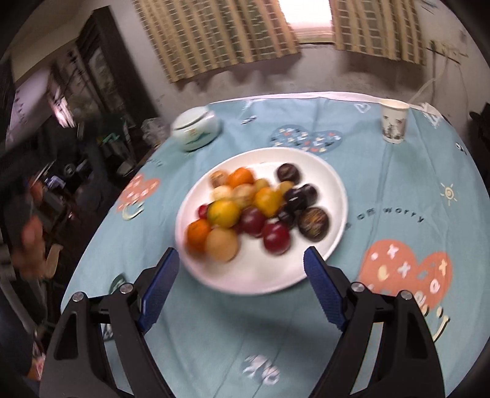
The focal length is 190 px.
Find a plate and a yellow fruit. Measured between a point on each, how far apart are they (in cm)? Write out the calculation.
Plate: at (251, 275), depth ≈ 22.4 cm
Yellow fruit: at (224, 213), depth ≈ 23.2 cm
Gap in the image plane ≈ 8.7 cm
Depth gap = 23.2 − 22.4 = 0.8 cm
Straight-line distance = √(gap in the image plane² + depth gap²) = √(8.7² + 0.8²) = 8.7 cm
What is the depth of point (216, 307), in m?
0.21
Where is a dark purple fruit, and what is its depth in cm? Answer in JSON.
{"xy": [302, 196], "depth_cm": 24.3}
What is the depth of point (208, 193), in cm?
33.9
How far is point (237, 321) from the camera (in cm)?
19.6
